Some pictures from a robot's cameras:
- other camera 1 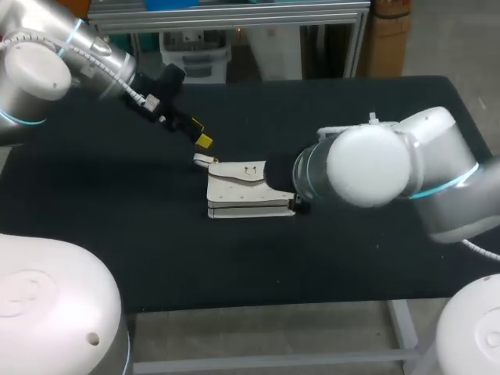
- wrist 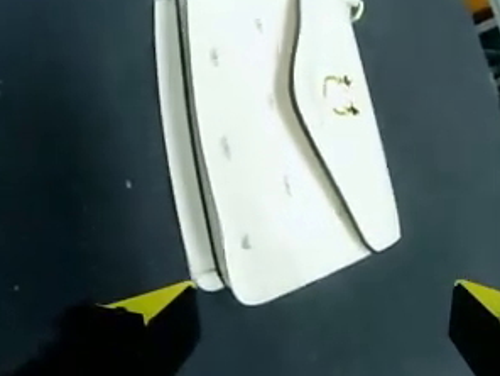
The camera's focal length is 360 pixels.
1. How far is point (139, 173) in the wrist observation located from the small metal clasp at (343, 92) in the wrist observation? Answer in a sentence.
The real-world distance between point (139, 173) in the wrist observation and the small metal clasp at (343, 92) in the wrist observation is approximately 13.1 cm.
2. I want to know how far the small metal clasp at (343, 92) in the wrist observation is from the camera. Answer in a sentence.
The small metal clasp at (343, 92) in the wrist observation appears at a camera distance of 20.7 cm.
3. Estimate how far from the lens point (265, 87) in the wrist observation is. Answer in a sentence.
By my estimate, point (265, 87) in the wrist observation is 18.0 cm from the camera.
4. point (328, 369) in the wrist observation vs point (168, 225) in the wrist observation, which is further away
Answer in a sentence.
Of point (328, 369) in the wrist observation and point (168, 225) in the wrist observation, the one farther from the camera is point (328, 369) in the wrist observation.
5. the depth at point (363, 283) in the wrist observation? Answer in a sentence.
Point (363, 283) in the wrist observation is at a depth of 26.8 cm.
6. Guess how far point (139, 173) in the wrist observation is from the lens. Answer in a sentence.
Looking through the camera, point (139, 173) in the wrist observation is about 20.1 cm away.
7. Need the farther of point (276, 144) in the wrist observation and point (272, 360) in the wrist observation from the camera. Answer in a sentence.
Comparing how far point (276, 144) in the wrist observation and point (272, 360) in the wrist observation are from the camera, the farther is point (272, 360) in the wrist observation.
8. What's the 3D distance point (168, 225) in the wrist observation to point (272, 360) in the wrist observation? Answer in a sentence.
Taking depth into account, point (168, 225) in the wrist observation and point (272, 360) in the wrist observation are 11.2 cm apart.
